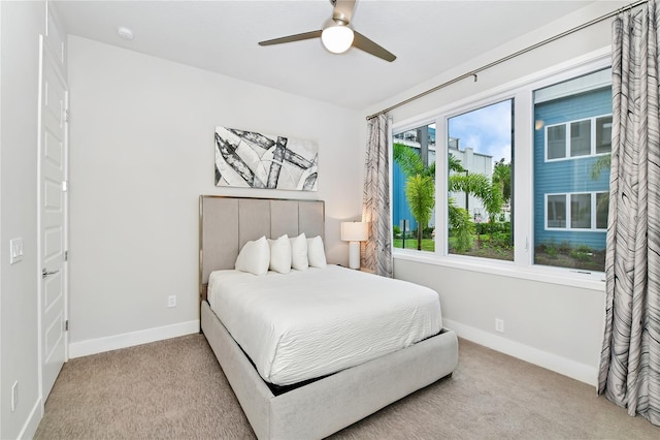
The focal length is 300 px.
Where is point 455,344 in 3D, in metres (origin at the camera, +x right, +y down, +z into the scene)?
(0.95, 0.94, 2.24)

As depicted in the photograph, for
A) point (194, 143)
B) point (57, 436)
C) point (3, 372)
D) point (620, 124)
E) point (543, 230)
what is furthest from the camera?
point (194, 143)

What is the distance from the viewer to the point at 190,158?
126 inches

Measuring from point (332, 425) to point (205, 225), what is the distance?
2319 mm

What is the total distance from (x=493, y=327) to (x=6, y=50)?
3.87 meters

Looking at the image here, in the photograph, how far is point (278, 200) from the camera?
3.66 meters

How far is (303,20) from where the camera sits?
8.02ft

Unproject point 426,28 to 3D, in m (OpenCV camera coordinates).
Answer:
(0.83, -1.65, 2.55)

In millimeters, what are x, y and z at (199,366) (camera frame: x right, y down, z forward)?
(-1095, 1225, 2490)

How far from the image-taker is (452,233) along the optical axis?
11.2 feet

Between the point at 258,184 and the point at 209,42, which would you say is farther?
the point at 258,184

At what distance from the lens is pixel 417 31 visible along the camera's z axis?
2594mm

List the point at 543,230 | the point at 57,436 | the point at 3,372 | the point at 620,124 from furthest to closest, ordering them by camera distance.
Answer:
1. the point at 543,230
2. the point at 620,124
3. the point at 57,436
4. the point at 3,372

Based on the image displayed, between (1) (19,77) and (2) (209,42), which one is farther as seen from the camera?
(2) (209,42)

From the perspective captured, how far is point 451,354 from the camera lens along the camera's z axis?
7.23ft

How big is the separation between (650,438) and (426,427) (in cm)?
124

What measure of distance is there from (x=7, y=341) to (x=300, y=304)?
1.42 metres

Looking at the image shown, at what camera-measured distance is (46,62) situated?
6.66 feet

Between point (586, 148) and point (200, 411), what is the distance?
11.4ft

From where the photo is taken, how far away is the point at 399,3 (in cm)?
225

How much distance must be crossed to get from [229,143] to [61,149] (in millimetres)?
1448

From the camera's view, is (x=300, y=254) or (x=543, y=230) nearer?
(x=543, y=230)

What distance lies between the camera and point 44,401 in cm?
195
